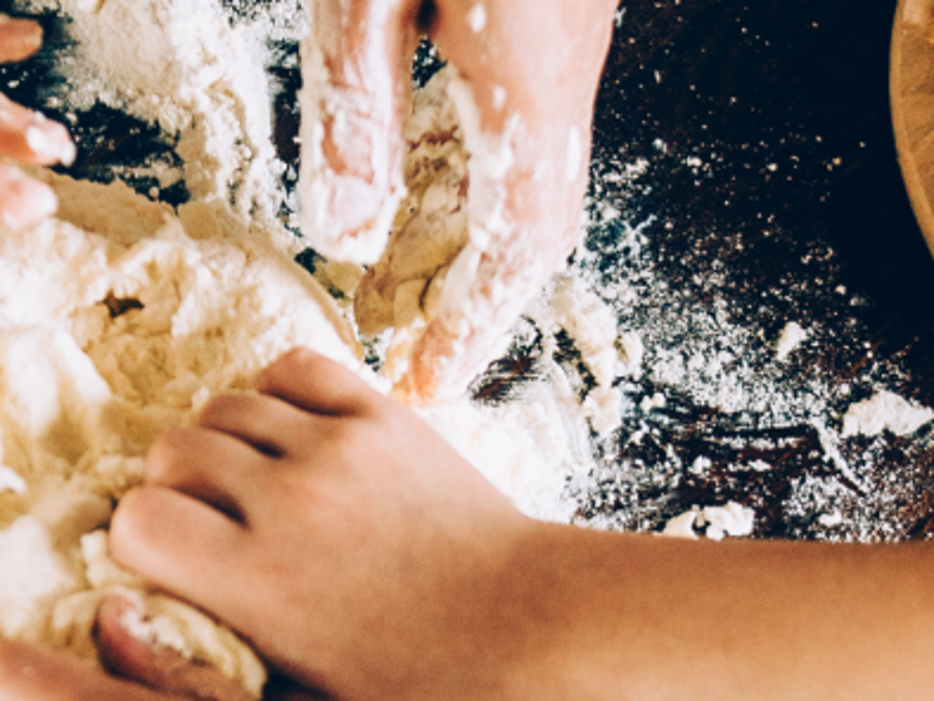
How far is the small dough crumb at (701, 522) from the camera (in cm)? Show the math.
Endpoints: (658, 529), (757, 520)
Physical size ~ 2.2 cm
Apparent size = sqrt((757 - 658)**2 + (529 - 520)**2) = 99 px
Focal length ~ 2300 px
Distance = focal length * physical size / apparent size = 2300 * 2.2 / 99 = 51.1 cm
